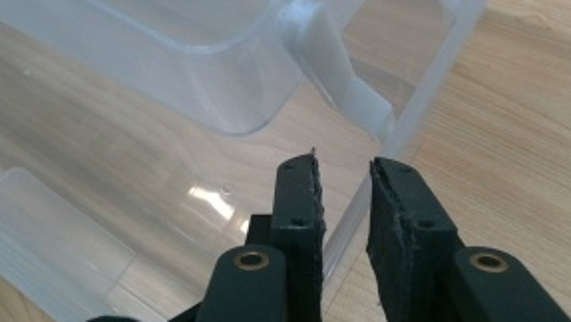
Q: How far away does the spot at <128, 209> sit from the point where this was shot?
A: 22.6 cm
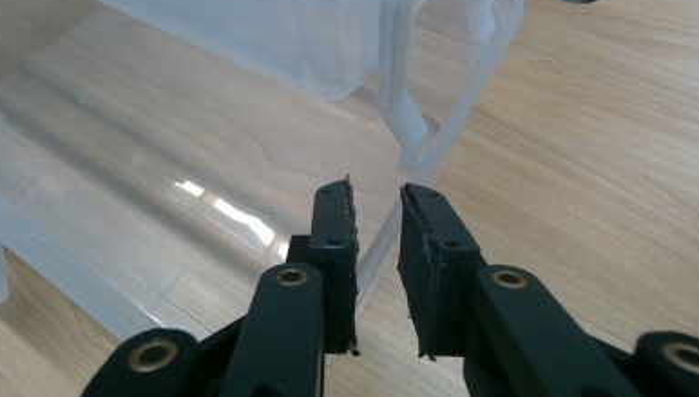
Q: How far away does the spot at <87, 356> sit from the point where this was shot?
A: 19.0 cm
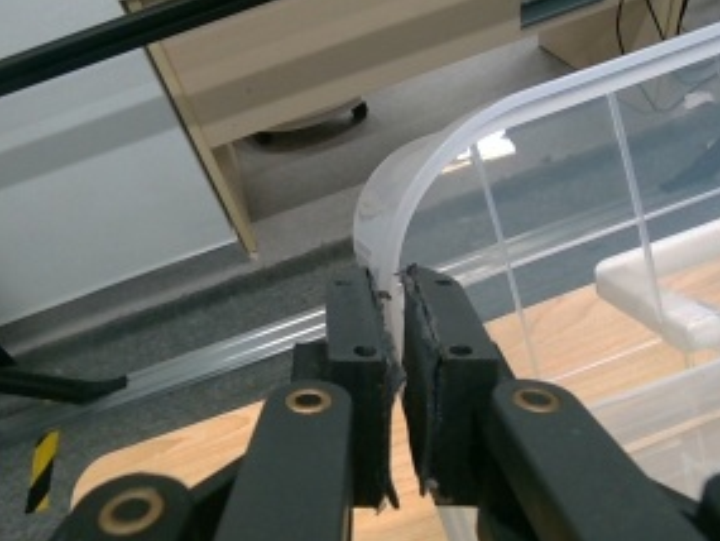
Q: How far away does the spot at <395, 142> sit from the point where this was shot?
A: 166.0 cm
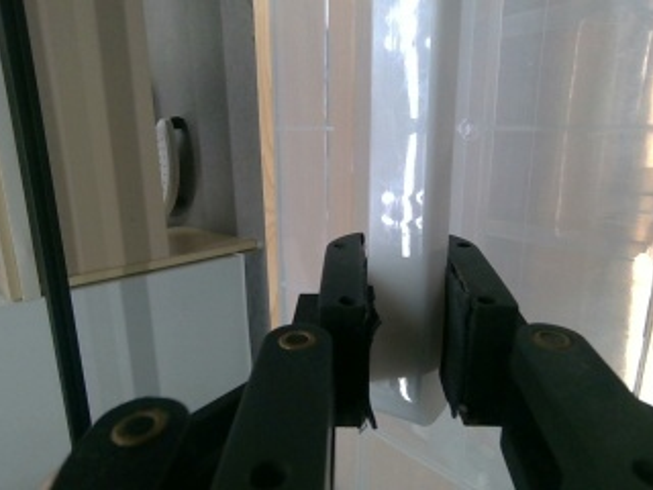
Q: How far away does the spot at <394, 137> sit from the point where this was shot?
A: 8.8 cm
